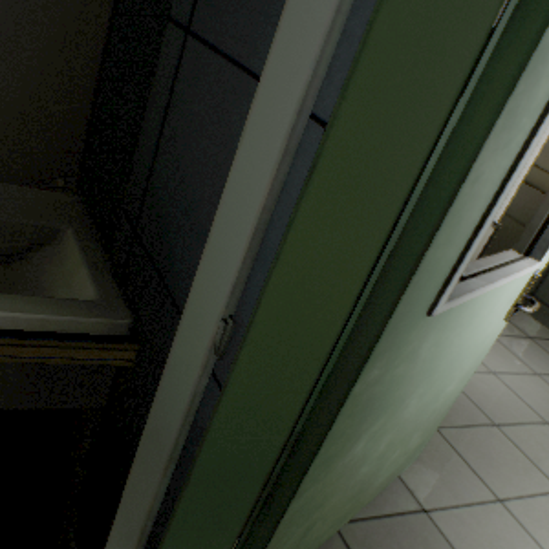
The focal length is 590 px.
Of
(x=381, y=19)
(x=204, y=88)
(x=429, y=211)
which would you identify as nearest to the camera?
(x=381, y=19)

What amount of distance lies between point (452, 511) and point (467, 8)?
2222mm

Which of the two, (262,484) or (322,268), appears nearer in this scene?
(322,268)

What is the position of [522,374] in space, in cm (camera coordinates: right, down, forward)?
(176, 74, 417)

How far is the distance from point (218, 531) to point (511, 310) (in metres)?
1.48

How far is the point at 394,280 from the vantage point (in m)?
1.12

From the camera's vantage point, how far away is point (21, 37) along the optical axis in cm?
133

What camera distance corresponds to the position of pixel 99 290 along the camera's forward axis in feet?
3.76

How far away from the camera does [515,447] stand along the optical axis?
126 inches

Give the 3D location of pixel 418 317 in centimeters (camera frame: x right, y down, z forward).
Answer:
(31, 10, 129)

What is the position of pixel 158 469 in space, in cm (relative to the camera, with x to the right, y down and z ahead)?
(-25, 43, 121)

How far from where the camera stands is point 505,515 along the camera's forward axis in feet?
8.59

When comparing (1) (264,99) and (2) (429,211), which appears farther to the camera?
(2) (429,211)

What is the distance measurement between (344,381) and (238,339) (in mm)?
302

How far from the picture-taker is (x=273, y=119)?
962mm

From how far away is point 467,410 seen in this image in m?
3.38

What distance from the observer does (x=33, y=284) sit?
1248 mm

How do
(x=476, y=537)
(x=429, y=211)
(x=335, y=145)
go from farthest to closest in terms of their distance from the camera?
(x=476, y=537) → (x=429, y=211) → (x=335, y=145)

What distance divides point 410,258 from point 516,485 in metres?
2.29

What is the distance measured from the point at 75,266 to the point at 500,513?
230 centimetres

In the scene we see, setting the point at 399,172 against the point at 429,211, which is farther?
the point at 429,211

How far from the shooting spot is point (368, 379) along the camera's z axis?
126 cm

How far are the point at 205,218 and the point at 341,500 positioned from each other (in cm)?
110
